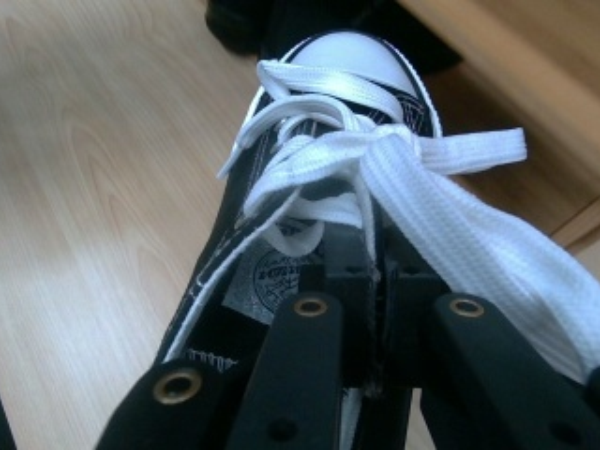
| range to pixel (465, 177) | 36.2 centimetres |
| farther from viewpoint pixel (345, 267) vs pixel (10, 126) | Pixel (10, 126) |
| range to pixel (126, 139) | 39.0 centimetres |
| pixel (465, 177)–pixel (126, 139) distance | 31.6 centimetres |
